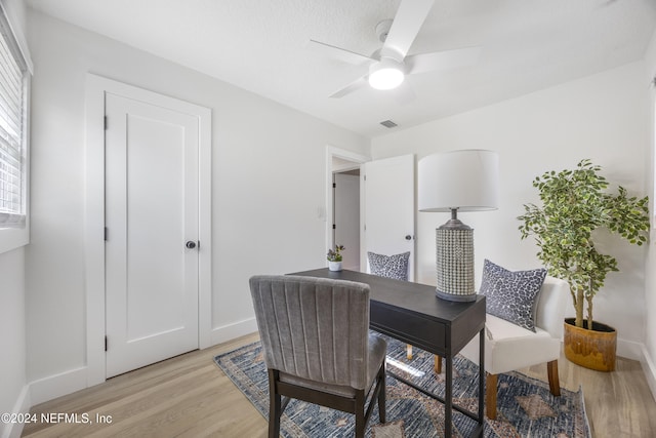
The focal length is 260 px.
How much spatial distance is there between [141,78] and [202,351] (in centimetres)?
228

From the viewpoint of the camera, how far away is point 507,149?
2787 millimetres

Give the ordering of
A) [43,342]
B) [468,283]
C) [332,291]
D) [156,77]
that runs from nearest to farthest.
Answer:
1. [332,291]
2. [468,283]
3. [43,342]
4. [156,77]

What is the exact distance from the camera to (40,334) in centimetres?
165

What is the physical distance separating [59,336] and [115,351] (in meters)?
0.34

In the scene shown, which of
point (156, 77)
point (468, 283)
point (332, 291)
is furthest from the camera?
point (156, 77)

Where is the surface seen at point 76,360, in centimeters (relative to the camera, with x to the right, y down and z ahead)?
(-169, 95, 177)

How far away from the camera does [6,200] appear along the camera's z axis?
1302 mm

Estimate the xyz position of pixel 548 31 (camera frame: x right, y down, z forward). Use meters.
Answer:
(1.47, -1.25, 1.76)

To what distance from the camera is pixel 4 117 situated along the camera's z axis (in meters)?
1.26

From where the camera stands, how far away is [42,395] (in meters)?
1.63

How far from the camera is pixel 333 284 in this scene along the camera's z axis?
0.95m

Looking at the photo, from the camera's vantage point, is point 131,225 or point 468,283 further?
point 131,225

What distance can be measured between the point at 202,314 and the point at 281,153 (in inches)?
69.9

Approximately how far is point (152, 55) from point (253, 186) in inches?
50.9

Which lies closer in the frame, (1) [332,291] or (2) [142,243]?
(1) [332,291]

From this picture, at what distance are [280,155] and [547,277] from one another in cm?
260

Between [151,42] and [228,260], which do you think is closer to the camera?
[151,42]

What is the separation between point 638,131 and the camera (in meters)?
2.13

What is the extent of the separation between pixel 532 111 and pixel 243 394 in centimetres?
352

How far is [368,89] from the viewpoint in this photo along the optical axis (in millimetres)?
2562

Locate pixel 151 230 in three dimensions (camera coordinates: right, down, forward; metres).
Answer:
(-1.39, 0.09, 2.08)

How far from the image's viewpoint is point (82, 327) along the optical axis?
1799mm
